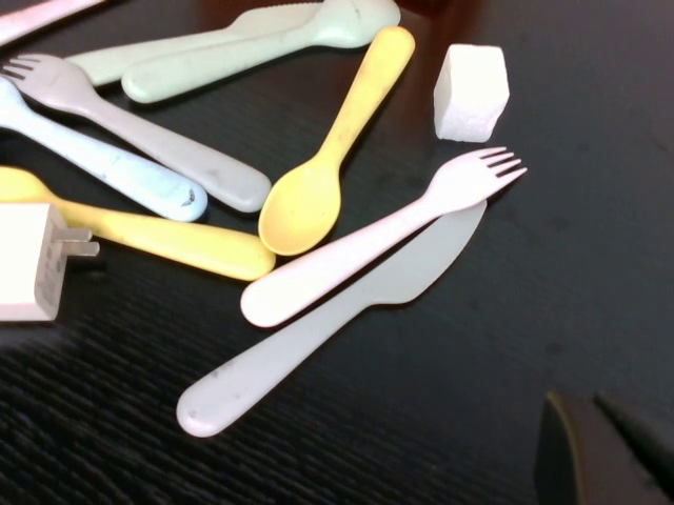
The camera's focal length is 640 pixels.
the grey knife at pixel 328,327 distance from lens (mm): 273
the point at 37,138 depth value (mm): 305
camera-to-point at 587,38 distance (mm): 371
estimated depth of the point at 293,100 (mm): 333
